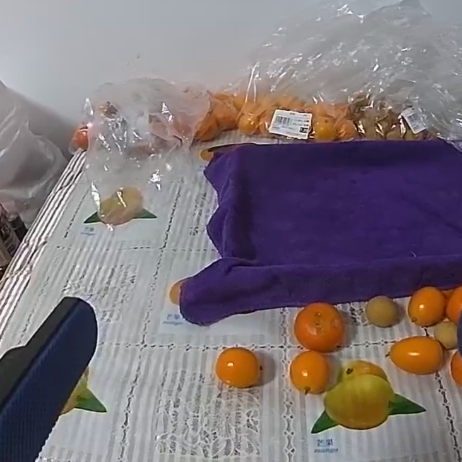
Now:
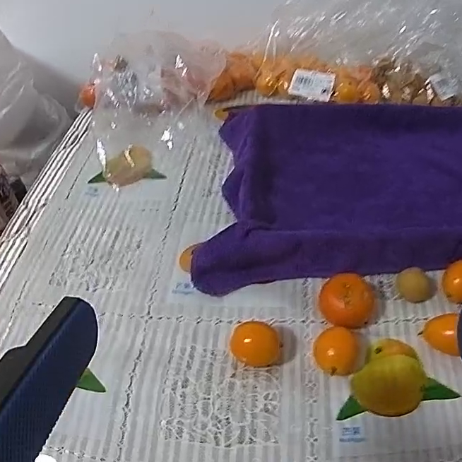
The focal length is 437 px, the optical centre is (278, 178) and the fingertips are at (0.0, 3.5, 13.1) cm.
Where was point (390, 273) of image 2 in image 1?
[360, 301]
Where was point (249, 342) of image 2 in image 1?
[232, 366]
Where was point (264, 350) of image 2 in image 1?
[245, 373]
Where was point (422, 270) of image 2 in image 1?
[389, 298]
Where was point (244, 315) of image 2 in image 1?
[228, 342]
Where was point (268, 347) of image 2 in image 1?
[249, 370]
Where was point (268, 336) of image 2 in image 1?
[249, 360]
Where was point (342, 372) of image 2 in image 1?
[316, 391]
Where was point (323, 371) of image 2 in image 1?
[298, 391]
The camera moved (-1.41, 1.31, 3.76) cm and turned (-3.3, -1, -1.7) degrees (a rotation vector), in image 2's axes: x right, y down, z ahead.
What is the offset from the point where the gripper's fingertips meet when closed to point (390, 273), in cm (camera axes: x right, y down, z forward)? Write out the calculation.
In image 1: (360, 301)
Lens distortion: small
Without the rotation = (360, 301) rotated by (3.3, 1, 1.7) degrees = (363, 277)
Disparity in x = 363 - 390 = -27 px
Pixels from centre = 363 - 278 = 85 px
Depth = (focal length * move right - pixels from centre * move ahead) / disparity = (437 * (-1.41) - 85 * 3.76) / (-27) = (-616.17 - 319.6) / (-27) = -935.77 / (-27) = 34.7 cm
Right of the camera ≈ 9.3 cm
Down from the camera ≈ 7.9 cm
From the fingertips = (right, down, depth) - fingertips = (9.3, 7.9, 34.7) - (0.0, 3.5, 13.1) = (9.3, 4.4, 21.6) cm
Would the fingertips close on that exact spot? no
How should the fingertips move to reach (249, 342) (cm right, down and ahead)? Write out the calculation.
In image 1: (232, 366)
Lens distortion: too large to triangulate
Depth by eye ≈ 27.4 cm
Right of the camera ≈ -1.9 cm
Down from the camera ≈ 10.9 cm
From the fingertips = (right, down, depth) - fingertips = (-1.9, 10.9, 27.4) - (0.0, 3.5, 13.1) = (-1.9, 7.4, 14.3) cm
Would the fingertips close on that exact spot? no
